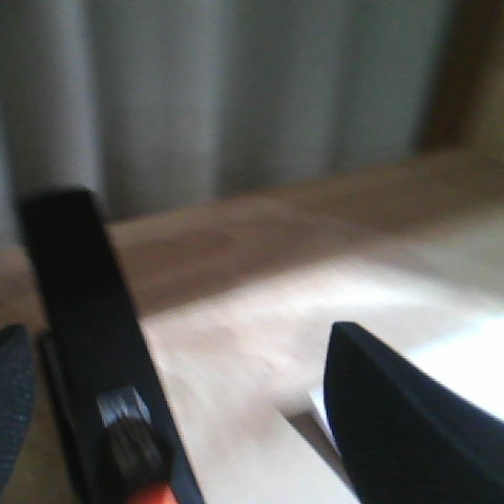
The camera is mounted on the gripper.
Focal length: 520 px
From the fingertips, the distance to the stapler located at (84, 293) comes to 4 in.
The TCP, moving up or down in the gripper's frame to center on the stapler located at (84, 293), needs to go 1 in down.
